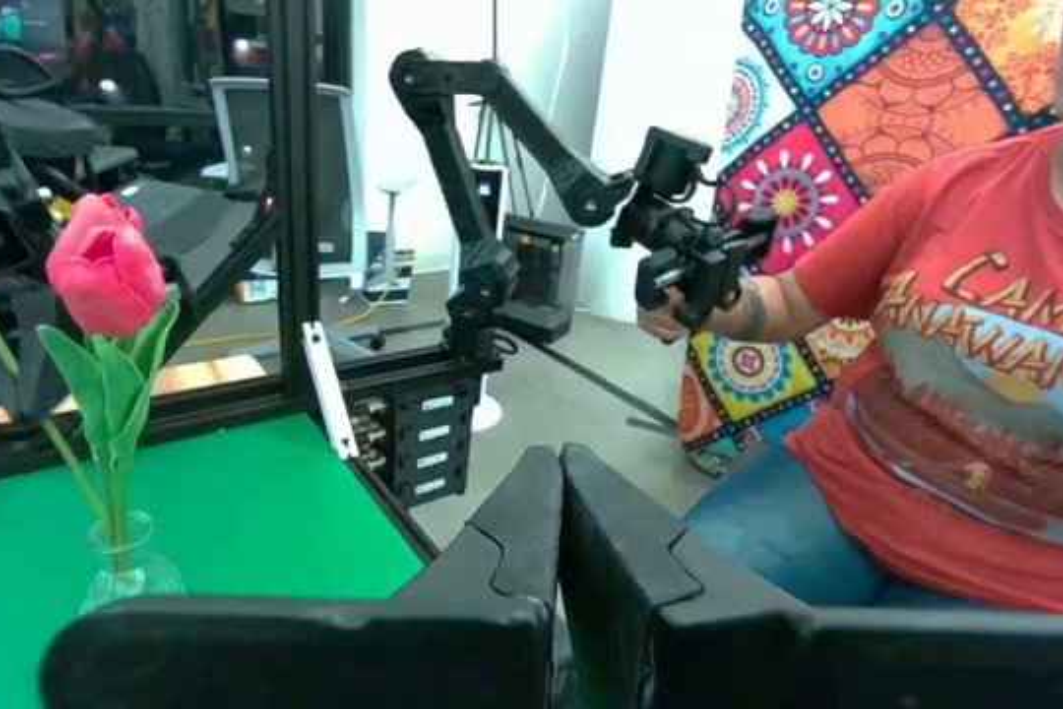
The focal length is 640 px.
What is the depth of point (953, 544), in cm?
69.1
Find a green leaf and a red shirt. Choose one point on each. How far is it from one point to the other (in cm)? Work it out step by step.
Green leaf: pixel (75, 363), depth ≈ 27.9 cm
Red shirt: pixel (963, 481), depth ≈ 67.6 cm
Difference across the image ≈ 70.4 cm
Depth difference = 67.6 − 27.9 = 39.7 cm
Total distance = √(difference across the image² + depth difference²) = √(70.4² + 39.7²) = 80.8 cm
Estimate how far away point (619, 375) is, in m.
2.74
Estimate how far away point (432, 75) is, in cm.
76.1
